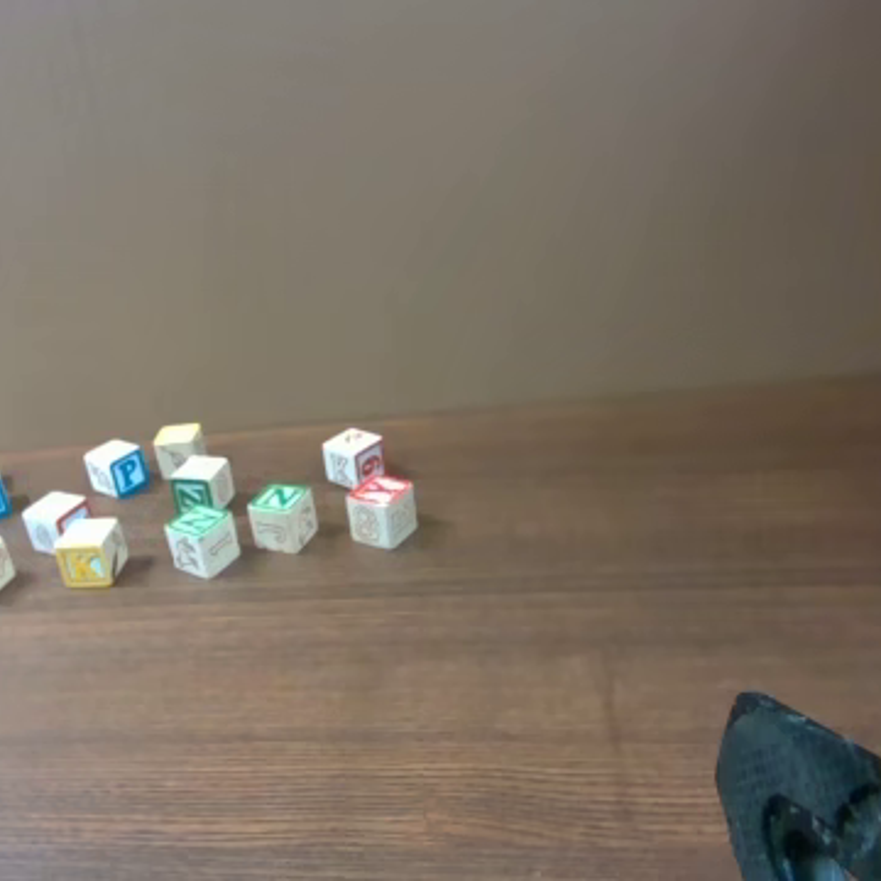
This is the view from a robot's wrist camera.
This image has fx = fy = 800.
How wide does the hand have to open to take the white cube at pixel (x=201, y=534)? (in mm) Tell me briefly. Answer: Approximately 38 mm.
